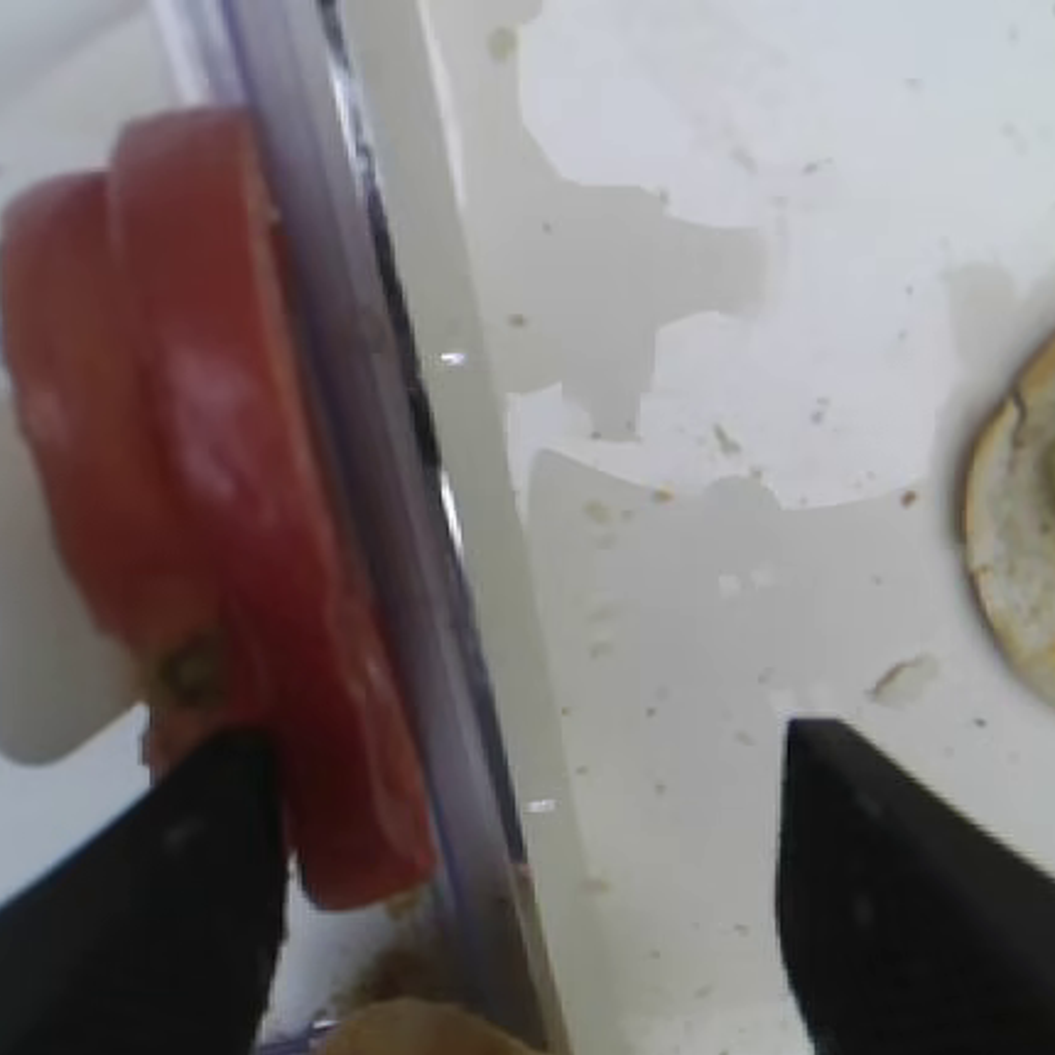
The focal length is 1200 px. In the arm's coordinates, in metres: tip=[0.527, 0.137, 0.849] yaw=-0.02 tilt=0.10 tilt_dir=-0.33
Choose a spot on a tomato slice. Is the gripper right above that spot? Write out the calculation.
Tomato slice: pixel (192, 214)
Spot straight below the gripper: (488, 543)
Error right in the image ≈ -0.030 m
Error up in the image ≈ 0.056 m
Image right, in the arm's axes = (cos(yaw), sin(yaw)) = (cos(-0.02), sin(-0.02)) = (1.000, -0.020)
Image up, in the arm's axes = (-sin(yaw), cos(yaw)) = (0.020, 1.000)
Move = error right × image right + error up × image up = -0.030 × (1.000, -0.020) + 0.056 × (0.020, 1.000) = (-0.029, 0.057) m
Target = tip + move = (0.527, 0.137) + (-0.029, 0.057) = (0.498, 0.194) m
Distance to move = √((-0.029)² + 0.057²) = 0.064 m
Lined up (within 0.02 m)? 0.064 ≥ 0.02, so no
